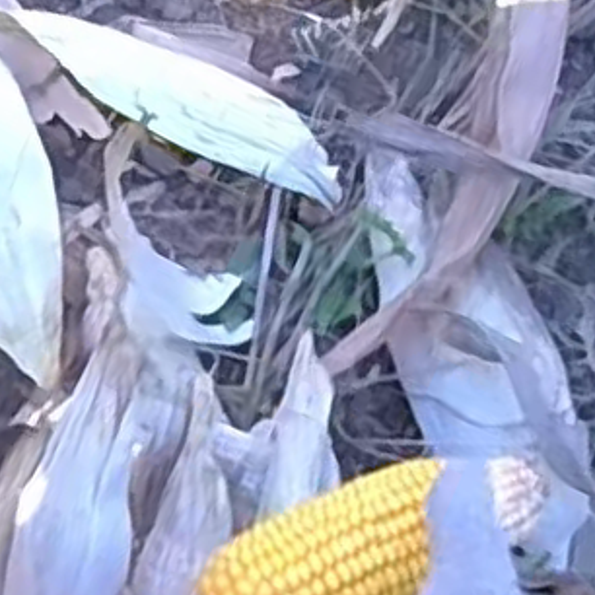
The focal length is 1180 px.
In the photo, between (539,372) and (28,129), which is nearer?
(539,372)

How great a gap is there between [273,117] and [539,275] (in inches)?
6.89

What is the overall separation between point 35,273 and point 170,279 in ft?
0.25

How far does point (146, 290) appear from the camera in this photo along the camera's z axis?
0.65 metres

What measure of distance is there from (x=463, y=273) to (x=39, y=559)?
10.15 inches

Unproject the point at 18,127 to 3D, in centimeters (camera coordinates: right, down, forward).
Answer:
(-16.1, -9.8, 66.7)

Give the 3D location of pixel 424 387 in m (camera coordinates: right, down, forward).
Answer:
(0.066, 0.046, 0.640)

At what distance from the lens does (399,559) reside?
429 mm

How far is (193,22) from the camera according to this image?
73.1 centimetres

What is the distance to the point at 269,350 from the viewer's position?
65.8 centimetres

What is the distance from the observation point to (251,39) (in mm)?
733

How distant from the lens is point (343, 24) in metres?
0.74

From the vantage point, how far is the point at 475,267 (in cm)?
63.7

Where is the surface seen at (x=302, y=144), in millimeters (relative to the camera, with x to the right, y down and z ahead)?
(3, -88, 678)

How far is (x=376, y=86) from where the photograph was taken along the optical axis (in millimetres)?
739

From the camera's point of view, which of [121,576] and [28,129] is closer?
[121,576]

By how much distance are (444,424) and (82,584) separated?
0.674 feet

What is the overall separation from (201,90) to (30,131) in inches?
4.04

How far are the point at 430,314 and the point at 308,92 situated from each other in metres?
0.19

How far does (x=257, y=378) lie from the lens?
2.168ft
